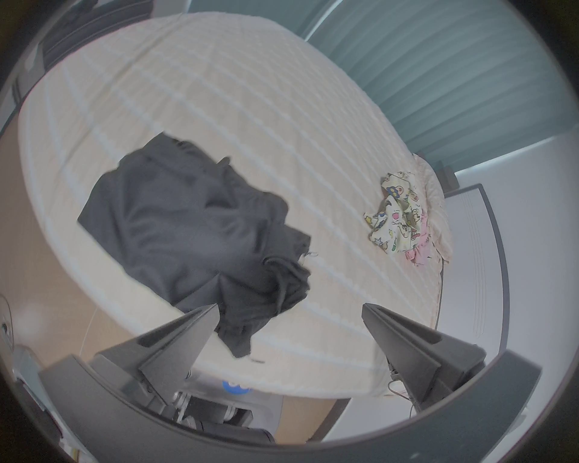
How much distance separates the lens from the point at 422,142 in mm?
1070

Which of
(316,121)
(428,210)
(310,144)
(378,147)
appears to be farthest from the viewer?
(428,210)

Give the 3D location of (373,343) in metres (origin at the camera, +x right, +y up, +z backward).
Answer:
(0.216, -0.286, -0.318)

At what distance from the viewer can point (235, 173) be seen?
0.211 metres

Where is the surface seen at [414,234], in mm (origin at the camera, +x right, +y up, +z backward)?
(383, -9, -398)

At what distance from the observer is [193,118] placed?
8.06 inches

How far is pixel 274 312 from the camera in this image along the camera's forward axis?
0.197m

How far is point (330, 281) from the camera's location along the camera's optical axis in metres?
0.282

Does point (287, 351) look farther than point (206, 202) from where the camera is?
Yes

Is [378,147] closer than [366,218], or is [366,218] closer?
[366,218]

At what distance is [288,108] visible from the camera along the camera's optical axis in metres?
0.324

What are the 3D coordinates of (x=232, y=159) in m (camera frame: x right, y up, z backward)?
(-0.092, 0.117, -0.230)

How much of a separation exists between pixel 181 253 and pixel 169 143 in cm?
14.9

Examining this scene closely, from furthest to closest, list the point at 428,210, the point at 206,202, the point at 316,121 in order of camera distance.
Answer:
the point at 428,210 > the point at 316,121 > the point at 206,202

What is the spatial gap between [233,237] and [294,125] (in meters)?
0.297

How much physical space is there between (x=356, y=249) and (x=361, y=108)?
28.72 inches

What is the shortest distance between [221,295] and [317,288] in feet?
0.534

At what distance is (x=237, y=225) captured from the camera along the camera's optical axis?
0.186 meters

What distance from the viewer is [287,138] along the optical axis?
0.980ft

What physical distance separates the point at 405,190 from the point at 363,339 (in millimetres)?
427

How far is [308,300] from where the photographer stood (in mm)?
251

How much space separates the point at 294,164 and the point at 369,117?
0.673 meters
